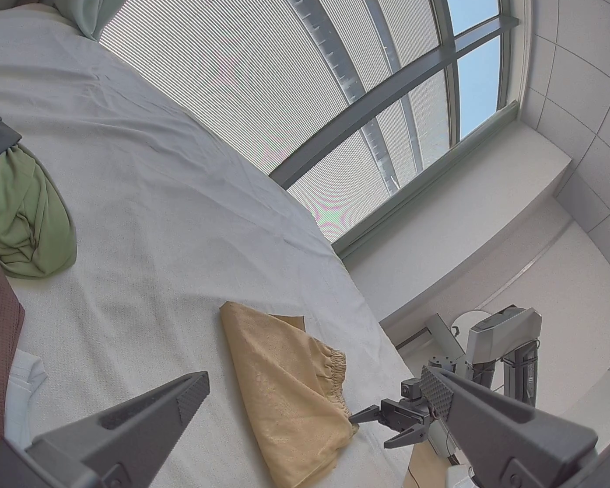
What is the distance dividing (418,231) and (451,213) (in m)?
0.367

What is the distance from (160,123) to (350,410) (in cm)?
87.7

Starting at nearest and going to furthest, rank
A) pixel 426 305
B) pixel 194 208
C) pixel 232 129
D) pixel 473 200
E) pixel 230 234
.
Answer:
pixel 194 208
pixel 230 234
pixel 232 129
pixel 473 200
pixel 426 305

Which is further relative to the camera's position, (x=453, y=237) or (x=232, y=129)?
(x=453, y=237)

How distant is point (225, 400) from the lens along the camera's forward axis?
21.8 centimetres

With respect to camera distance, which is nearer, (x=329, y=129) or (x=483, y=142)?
(x=329, y=129)

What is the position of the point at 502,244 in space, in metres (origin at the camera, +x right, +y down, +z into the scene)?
(2.330, -0.031, 2.143)

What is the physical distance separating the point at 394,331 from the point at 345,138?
85.22 inches

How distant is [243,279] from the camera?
420mm

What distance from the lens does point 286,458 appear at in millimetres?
180

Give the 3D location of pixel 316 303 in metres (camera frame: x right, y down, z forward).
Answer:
(0.033, 0.170, 0.635)

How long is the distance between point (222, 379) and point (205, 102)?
4.021ft

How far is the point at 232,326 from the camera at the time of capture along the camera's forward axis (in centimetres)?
27.3

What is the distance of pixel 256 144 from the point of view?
1329 millimetres

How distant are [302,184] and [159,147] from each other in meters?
1.190

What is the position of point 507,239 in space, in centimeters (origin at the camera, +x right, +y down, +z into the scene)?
(240.5, -9.6, 211.9)

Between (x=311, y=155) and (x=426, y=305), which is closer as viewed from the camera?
(x=311, y=155)

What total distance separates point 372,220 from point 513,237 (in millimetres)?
1841

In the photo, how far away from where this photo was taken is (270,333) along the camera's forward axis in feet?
1.027

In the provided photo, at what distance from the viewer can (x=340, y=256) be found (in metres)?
2.250

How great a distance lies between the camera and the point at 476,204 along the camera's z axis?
1.814 metres

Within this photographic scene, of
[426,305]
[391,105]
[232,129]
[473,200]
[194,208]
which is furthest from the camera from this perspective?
[426,305]

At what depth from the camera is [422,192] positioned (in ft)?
6.698
